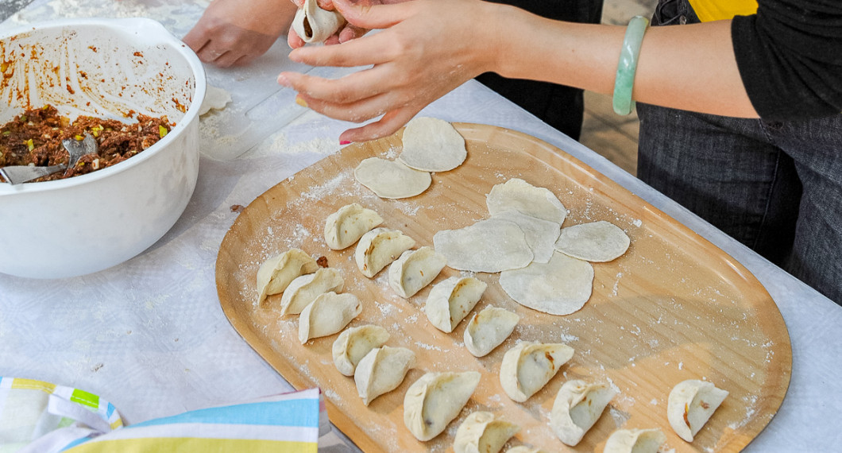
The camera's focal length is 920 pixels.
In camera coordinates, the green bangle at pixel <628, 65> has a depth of 67.4 cm.
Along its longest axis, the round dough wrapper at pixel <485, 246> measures 8.6 cm.
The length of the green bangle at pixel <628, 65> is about 7.3 cm.
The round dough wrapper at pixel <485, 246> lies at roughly 81.2 cm from the camera.
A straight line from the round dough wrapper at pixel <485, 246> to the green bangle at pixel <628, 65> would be 21.6 cm long.
